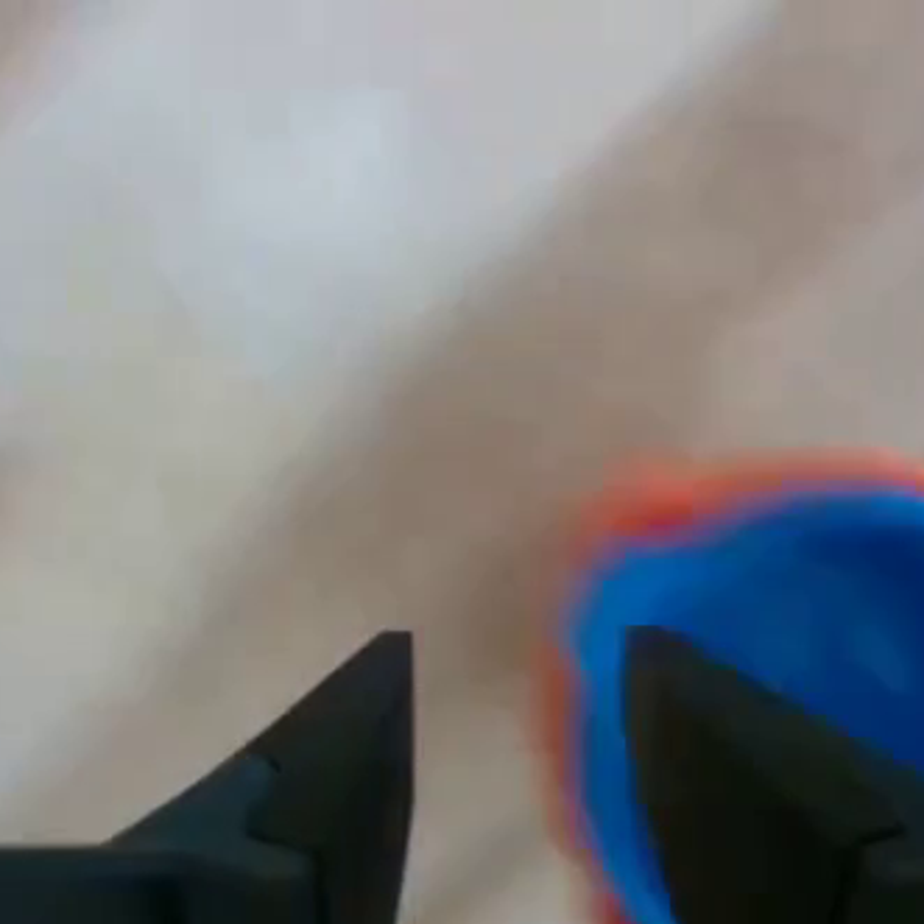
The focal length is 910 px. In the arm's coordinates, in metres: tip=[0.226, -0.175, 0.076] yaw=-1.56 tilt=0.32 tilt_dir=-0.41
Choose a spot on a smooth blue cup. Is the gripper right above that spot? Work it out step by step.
Smooth blue cup: at (855, 590)
Spot straight below the gripper: (425, 574)
Error right in the image ~ 0.076 m
Error up in the image ~ 0.001 m
Image right, in the arm's axes = (cos(yaw), sin(yaw)) = (cos(-1.56), sin(-1.56)) = (0.011, -1.000)
Image up, in the arm's axes = (-sin(yaw), cos(yaw)) = (1.000, 0.011)
Move = error right * image right + error up * image up = 0.076 * (0.011, -1.000) + 0.001 * (1.000, 0.011) = (0.002, -0.076) m
New position = tip + move = (0.226, -0.175) + (0.002, -0.076) = (0.228, -0.251) m
Length of the move = sqrt(0.002**2 + (-0.076)**2) = 0.076 m
Lined up (within 0.02 m)? 0.076 >= 0.02, so no
